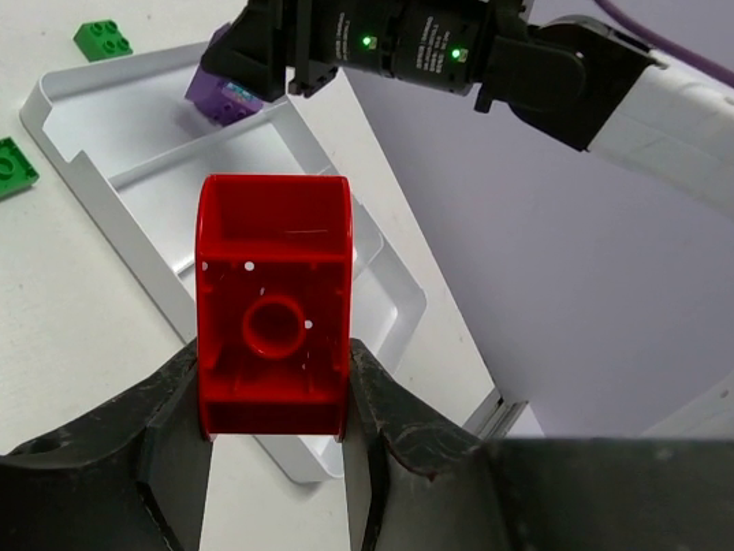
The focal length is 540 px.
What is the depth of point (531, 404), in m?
0.772
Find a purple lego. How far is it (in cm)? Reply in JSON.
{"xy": [224, 103], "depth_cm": 50.1}
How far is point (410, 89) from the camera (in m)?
0.764
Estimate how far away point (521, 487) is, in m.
0.035
